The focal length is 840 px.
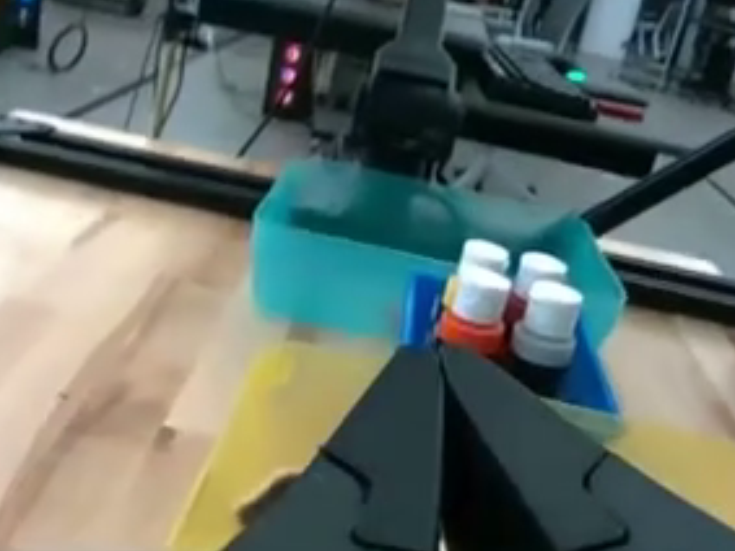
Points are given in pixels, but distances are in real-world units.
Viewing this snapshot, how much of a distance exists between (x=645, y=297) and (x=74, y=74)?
4558 millimetres

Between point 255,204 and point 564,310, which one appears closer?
point 564,310

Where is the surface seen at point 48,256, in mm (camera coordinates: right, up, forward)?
(-226, 14, 591)

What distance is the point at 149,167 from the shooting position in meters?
0.771

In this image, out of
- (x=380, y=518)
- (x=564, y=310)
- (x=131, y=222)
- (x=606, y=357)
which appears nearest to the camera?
(x=380, y=518)

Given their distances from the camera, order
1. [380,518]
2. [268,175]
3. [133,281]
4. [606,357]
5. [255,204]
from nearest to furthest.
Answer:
1. [380,518]
2. [133,281]
3. [606,357]
4. [255,204]
5. [268,175]

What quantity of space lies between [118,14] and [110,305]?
5.712 meters

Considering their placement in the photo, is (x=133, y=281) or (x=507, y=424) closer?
(x=507, y=424)

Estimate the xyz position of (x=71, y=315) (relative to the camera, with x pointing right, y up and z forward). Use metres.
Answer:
(-0.183, -0.025, 0.521)

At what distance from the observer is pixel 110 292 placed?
56.1cm

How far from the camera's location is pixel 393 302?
565 millimetres

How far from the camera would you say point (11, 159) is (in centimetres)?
73.6

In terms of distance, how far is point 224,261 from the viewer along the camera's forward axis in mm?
646

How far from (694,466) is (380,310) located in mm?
229

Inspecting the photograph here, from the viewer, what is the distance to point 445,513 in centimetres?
9.2

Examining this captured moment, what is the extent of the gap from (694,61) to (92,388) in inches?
193.71

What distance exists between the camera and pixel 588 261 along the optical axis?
2.115 feet

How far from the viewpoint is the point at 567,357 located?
17.31 inches

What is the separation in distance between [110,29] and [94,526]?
5895 millimetres

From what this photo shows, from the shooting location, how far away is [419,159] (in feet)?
2.359

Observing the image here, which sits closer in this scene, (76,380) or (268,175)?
(76,380)

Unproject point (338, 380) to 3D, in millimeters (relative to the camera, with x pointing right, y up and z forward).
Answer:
(-14, -50, 405)

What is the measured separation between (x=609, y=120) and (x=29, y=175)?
0.824 meters
